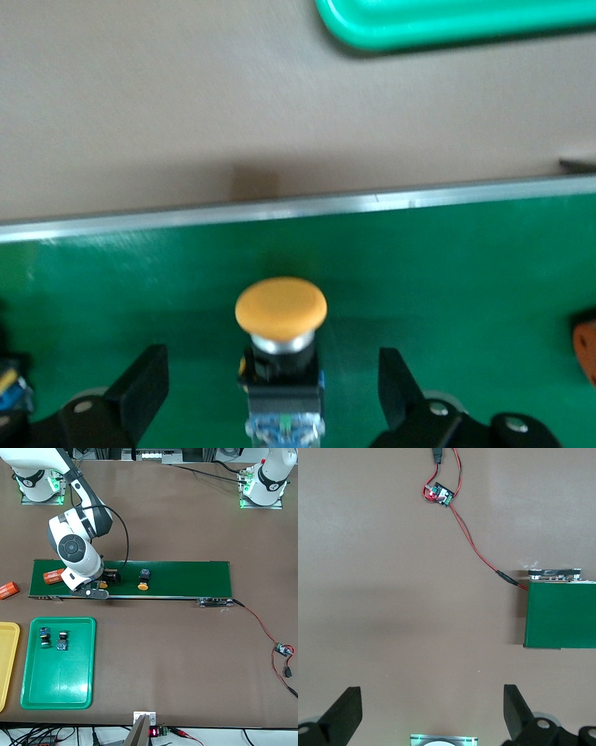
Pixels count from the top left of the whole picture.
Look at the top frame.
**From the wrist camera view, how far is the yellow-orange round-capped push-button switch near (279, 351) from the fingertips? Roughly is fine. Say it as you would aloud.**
One centimetre

